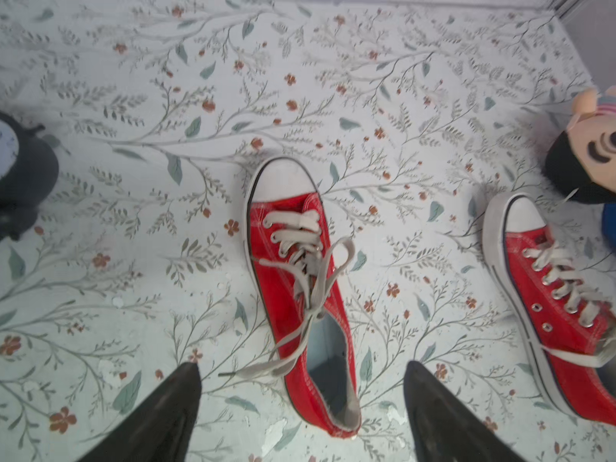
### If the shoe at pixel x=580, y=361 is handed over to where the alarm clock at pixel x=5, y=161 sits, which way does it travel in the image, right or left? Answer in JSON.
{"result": "left"}

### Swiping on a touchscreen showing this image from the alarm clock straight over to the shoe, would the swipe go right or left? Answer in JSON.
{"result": "right"}

